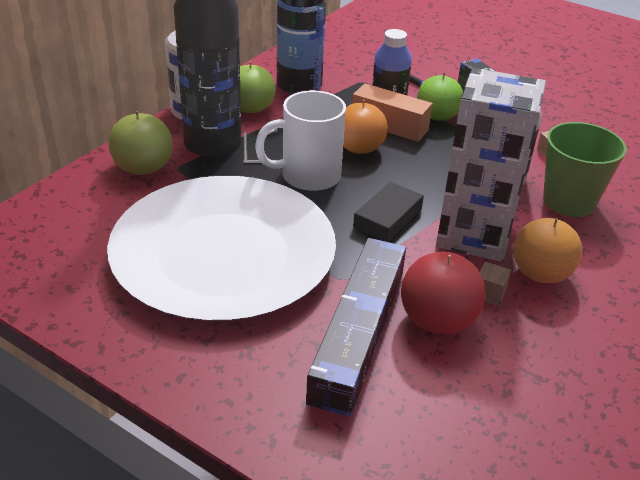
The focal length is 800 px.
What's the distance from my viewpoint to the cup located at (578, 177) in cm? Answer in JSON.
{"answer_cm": 91.9}
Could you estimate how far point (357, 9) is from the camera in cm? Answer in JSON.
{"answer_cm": 141.6}
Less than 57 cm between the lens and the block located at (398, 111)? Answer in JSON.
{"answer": false}
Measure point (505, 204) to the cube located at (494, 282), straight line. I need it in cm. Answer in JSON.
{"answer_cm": 8.6}
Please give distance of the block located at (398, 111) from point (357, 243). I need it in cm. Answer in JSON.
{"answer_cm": 24.7}
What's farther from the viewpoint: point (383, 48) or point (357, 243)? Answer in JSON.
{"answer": "point (383, 48)"}
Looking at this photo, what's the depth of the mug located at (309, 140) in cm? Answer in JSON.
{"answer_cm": 93.9}
